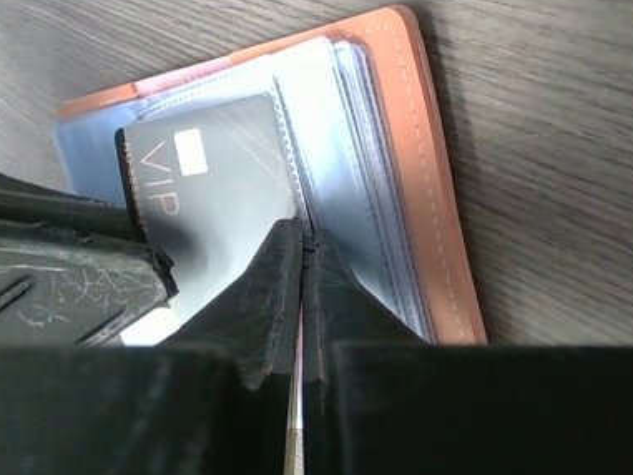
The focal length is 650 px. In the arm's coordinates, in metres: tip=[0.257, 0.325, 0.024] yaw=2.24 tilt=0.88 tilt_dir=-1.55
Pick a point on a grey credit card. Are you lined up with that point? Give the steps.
Grey credit card: pixel (210, 178)
Going straight down, the gripper lands at: (337, 223)
Offset right in the picture ≈ -0.027 m
Offset up in the picture ≈ 0.010 m
Picture right, in the arm's axes = (cos(yaw), sin(yaw)) = (cos(2.24), sin(2.24)) = (-0.620, 0.784)
Picture up, in the arm's axes = (-sin(yaw), cos(yaw)) = (-0.784, -0.620)
Move = offset right × picture right + offset up × picture up = -0.027 × (-0.620, 0.784) + 0.010 × (-0.784, -0.620) = (0.009, -0.027) m
Target = tip + move = (0.257, 0.325) + (0.009, -0.027) = (0.266, 0.298) m
Length of the move = √(0.009² + (-0.027)²) = 0.028 m
Lined up (within 0.02 m)? 0.028 ≥ 0.02, so no
